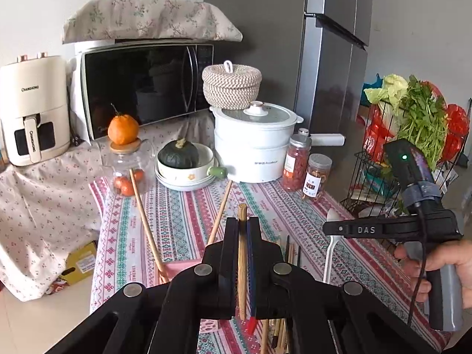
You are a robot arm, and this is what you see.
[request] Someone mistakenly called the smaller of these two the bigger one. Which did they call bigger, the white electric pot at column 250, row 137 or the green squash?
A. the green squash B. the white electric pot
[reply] A. the green squash
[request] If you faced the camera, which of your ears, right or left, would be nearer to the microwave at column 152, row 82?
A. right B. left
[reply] A. right
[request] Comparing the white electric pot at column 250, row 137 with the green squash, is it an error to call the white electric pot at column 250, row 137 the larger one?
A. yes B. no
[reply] B. no
